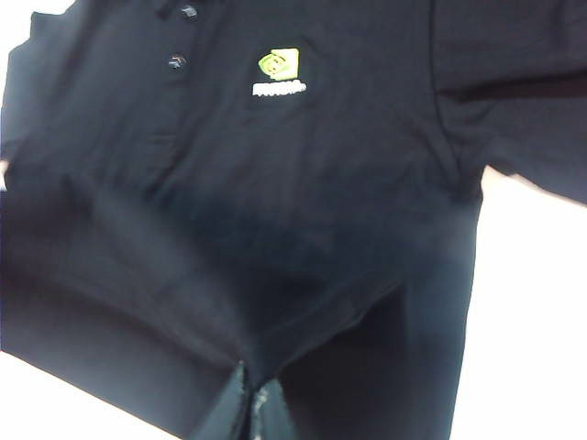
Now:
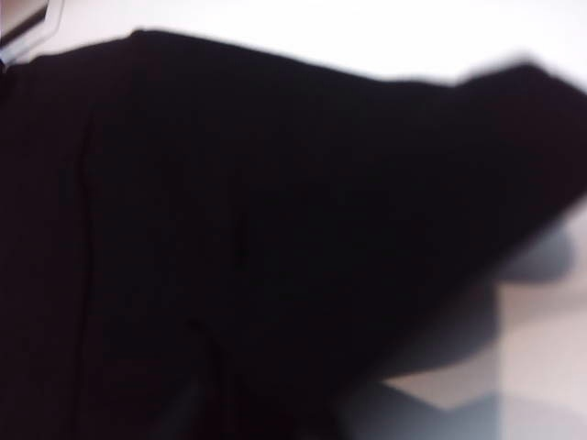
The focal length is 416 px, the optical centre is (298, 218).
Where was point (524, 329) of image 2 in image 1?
out of view
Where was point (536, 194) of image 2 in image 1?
out of view
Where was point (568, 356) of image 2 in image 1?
out of view
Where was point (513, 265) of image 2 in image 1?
out of view
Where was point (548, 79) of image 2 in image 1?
out of view
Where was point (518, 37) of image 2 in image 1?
out of view
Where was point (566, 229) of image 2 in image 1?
out of view
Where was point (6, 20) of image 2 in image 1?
out of view
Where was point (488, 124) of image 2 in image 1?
out of view
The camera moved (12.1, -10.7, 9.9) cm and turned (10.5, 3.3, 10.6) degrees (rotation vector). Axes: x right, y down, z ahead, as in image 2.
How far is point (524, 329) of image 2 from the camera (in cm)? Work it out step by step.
Match in image 1: out of view, so can't triangulate
Estimated depth ~ 9.2 cm
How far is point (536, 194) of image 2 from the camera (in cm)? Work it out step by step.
Match in image 1: out of view, so can't triangulate
Estimated depth ~ 9.7 cm
